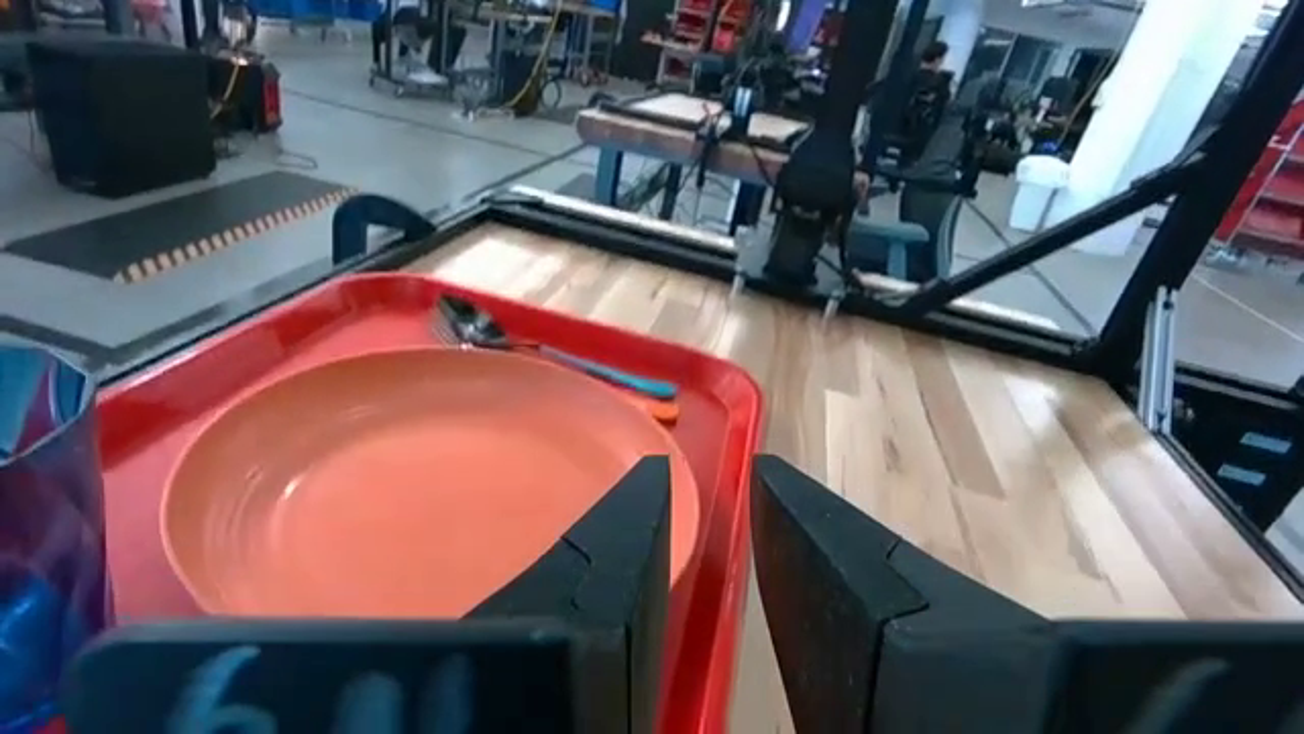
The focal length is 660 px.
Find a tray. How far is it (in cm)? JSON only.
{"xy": [363, 315], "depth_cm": 52.6}
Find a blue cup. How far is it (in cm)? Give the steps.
Position in the image: (56, 598)
Opposite edges: (56, 355), (56, 694)
Span in pixels = 694 - 355 = 339 px
Physical span ≈ 11.7 cm
Distance from the camera = focal length × physical span / span in pixels = 660 × 11.7 / 339 = 22.8 cm
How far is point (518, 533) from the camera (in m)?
0.345
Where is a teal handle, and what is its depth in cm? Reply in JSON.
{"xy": [655, 388], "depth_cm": 50.2}
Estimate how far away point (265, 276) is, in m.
2.558
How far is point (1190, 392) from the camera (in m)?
0.710
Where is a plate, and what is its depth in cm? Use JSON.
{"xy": [377, 488], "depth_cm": 35.4}
